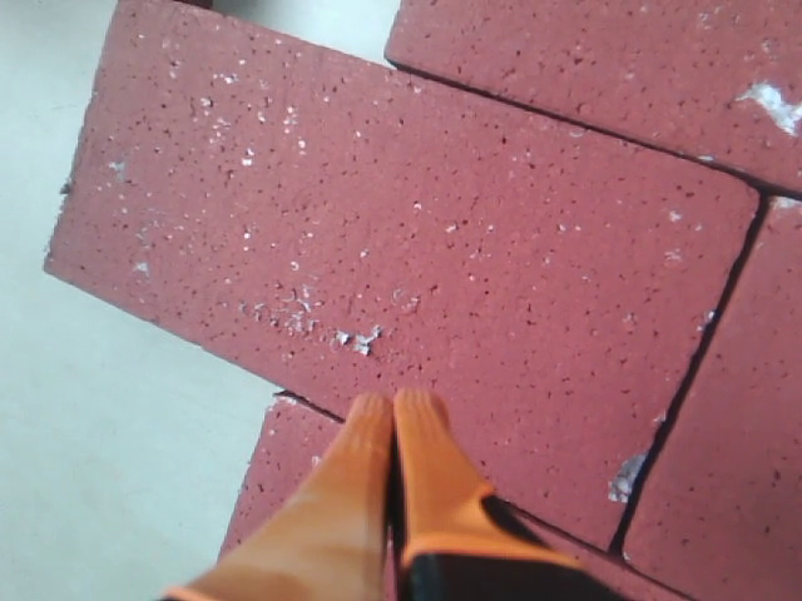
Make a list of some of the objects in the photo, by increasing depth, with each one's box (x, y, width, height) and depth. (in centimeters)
- red brick: [625, 200, 177, 401], 18.0 cm
- red brick: [387, 0, 415, 190], 18.1 cm
- red brick: [518, 513, 169, 88], 19.0 cm
- red brick: [46, 0, 711, 547], 21.6 cm
- red brick: [221, 398, 117, 155], 22.2 cm

